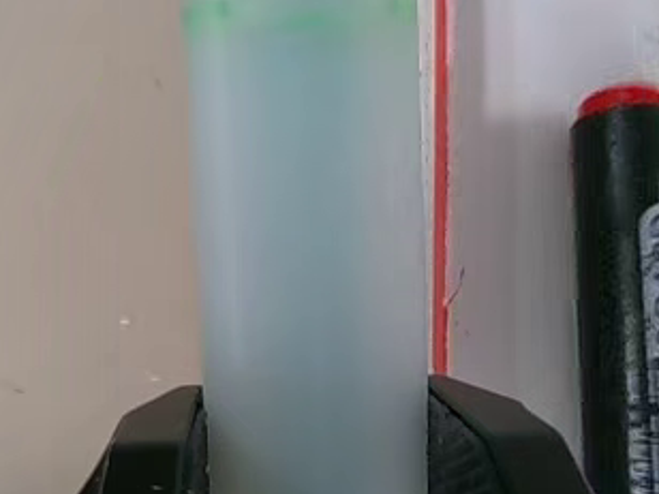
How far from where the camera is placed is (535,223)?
17.1 cm

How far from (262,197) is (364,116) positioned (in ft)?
0.043

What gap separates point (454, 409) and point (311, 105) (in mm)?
33

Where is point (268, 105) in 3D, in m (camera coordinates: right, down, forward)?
(-0.006, -0.014, 0.085)

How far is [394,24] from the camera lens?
8.9 cm

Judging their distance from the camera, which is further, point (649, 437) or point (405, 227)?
point (649, 437)

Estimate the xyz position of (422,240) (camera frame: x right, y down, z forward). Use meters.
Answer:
(0.010, -0.001, 0.092)

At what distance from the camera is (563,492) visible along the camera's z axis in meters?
0.068

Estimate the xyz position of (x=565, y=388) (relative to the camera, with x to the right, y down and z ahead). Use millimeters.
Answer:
(43, 26, 159)

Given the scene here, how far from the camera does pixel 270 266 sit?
8.6 centimetres

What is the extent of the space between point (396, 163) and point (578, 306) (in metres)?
0.076

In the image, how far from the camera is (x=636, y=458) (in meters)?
0.136

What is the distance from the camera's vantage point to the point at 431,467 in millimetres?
88

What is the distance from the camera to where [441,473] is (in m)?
0.085

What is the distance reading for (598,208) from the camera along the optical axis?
6.02 inches

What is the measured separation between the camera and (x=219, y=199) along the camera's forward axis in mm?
87

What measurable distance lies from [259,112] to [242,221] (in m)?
0.011

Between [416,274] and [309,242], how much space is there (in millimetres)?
13

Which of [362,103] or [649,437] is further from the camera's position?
[649,437]
